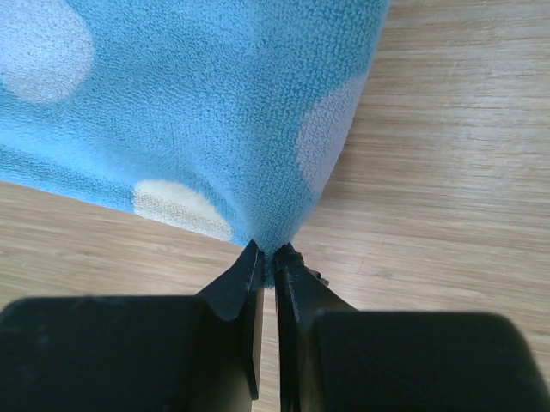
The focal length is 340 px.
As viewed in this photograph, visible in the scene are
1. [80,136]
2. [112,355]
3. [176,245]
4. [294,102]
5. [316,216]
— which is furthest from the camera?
[176,245]

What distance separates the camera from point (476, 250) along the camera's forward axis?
0.498 feet

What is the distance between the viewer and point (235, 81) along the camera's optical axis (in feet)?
0.39

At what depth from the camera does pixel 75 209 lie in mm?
218

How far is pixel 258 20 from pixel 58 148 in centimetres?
10.6

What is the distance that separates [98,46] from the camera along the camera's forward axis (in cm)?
12.8

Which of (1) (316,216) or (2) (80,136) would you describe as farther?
(1) (316,216)

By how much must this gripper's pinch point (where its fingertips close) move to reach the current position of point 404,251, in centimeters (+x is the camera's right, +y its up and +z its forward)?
(6.5, -0.5, 1.4)

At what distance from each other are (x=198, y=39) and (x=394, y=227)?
115 millimetres

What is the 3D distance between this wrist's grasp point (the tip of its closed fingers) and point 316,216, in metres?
0.03

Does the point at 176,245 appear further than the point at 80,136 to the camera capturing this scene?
Yes

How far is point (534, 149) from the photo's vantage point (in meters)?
0.12

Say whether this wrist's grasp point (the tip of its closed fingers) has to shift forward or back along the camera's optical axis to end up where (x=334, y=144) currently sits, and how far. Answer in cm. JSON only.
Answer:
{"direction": "back", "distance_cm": 2.8}

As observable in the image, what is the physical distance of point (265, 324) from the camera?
0.737ft

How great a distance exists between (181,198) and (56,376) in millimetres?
118

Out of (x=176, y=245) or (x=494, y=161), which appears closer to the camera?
(x=494, y=161)

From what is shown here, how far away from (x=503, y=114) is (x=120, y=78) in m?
0.14

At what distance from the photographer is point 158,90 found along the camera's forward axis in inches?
5.02

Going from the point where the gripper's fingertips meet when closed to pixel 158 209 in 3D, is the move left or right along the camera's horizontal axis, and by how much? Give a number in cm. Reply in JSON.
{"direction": "left", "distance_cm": 5.0}

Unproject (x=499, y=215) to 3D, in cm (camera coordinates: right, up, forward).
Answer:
(9.4, -0.4, 14.0)

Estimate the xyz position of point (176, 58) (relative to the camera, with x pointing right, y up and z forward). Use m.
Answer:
(-0.036, 0.053, 0.121)

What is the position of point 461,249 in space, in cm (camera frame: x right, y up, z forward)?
(8.5, -2.0, 15.4)

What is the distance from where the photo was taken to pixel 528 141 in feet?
0.40

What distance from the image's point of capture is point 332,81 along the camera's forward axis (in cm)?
11.1

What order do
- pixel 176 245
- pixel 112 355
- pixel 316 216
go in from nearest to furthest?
pixel 112 355
pixel 316 216
pixel 176 245

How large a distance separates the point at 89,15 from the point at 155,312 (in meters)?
0.14
